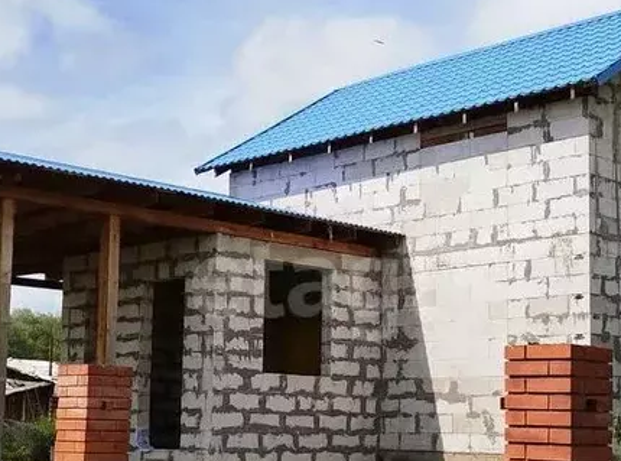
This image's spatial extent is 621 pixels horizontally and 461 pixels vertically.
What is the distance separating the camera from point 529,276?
42.4 feet

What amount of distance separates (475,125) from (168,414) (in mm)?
5658

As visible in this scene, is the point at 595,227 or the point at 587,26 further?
the point at 587,26

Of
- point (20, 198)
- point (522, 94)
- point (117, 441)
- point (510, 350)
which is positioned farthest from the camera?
point (522, 94)

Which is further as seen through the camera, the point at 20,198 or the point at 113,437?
the point at 20,198

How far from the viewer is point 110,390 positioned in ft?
25.0

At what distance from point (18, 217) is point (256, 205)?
2.71 meters

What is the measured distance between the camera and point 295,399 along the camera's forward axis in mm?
13039

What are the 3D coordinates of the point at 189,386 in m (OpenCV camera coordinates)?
(-1.34, 1.74, 12.36)

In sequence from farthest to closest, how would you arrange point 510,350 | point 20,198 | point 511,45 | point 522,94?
point 511,45 > point 522,94 > point 20,198 > point 510,350

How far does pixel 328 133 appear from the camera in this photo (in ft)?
51.7

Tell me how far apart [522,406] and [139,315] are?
879 centimetres

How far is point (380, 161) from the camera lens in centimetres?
1501

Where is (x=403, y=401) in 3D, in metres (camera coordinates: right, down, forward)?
(1.16, 2.13, 13.86)

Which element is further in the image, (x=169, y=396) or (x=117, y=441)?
(x=169, y=396)

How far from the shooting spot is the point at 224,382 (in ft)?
40.5

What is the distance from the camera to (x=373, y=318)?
1421cm

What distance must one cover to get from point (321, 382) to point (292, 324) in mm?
2016

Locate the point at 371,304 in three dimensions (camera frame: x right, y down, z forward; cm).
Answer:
(78, 95, 1424)

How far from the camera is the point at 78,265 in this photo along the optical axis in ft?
48.5

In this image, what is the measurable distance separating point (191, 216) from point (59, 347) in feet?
12.3

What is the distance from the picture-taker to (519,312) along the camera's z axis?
509 inches

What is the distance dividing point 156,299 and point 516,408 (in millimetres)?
10241
